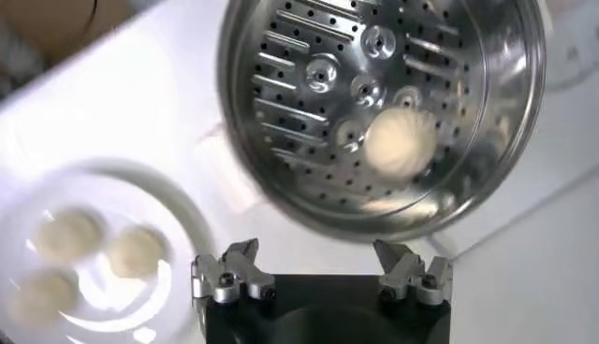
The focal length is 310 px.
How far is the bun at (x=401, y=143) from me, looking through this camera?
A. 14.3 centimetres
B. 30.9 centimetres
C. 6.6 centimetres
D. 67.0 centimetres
B.
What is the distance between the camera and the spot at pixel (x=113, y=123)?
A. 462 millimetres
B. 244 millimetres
A.
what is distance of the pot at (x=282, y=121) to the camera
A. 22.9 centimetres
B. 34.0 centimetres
B.
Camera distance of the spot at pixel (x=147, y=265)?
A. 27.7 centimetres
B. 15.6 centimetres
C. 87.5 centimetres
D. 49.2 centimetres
D.
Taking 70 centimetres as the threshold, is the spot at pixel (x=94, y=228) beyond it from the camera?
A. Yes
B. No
B.
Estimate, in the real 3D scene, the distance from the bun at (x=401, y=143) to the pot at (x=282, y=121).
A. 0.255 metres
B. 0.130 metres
B.
